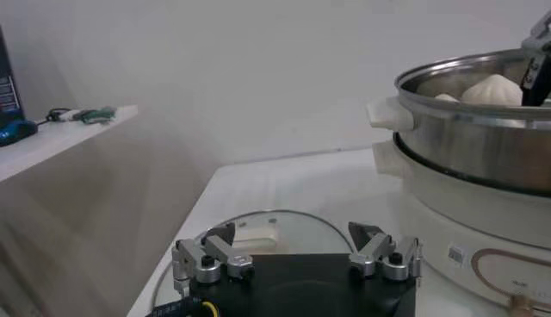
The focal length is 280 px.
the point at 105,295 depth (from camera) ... 104 cm.
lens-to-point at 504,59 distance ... 41 cm.
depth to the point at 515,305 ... 27 cm.
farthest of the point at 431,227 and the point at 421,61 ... The point at 421,61.
